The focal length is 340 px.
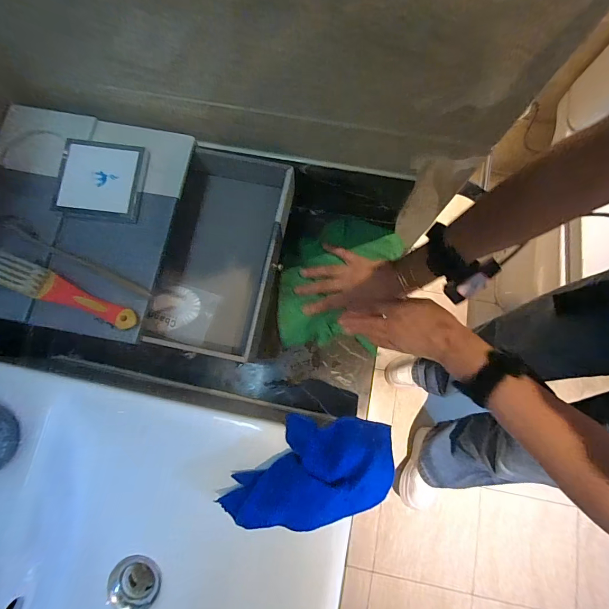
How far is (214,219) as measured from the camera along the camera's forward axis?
0.442 meters

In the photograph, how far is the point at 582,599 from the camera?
3.326ft

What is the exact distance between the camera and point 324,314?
0.477 m

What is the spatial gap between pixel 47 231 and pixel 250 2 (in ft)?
0.997

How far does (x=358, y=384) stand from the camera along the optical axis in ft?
1.551

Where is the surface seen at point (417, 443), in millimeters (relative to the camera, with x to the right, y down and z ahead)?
(362, 445, 1089)

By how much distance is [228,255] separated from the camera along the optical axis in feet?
1.439

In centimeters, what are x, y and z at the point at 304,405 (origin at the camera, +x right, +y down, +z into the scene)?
(0.0, 14.0, 47.2)

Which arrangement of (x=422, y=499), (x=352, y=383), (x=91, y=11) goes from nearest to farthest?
(x=91, y=11), (x=352, y=383), (x=422, y=499)

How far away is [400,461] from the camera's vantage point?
1089mm

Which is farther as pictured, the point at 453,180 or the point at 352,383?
the point at 352,383

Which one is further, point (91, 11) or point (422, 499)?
point (422, 499)

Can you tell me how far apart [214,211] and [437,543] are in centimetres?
117.7

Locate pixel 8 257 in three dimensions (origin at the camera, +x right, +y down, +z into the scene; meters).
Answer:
(-0.308, -0.049, 0.353)

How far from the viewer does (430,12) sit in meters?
0.238

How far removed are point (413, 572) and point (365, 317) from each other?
1013 mm

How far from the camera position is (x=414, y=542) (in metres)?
1.050

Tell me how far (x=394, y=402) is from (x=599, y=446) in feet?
2.956

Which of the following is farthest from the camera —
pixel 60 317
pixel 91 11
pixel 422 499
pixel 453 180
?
pixel 422 499

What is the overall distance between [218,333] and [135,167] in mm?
212

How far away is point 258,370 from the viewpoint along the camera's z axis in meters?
0.478

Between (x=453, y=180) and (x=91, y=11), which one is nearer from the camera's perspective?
(x=91, y=11)

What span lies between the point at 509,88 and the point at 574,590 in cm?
142.4
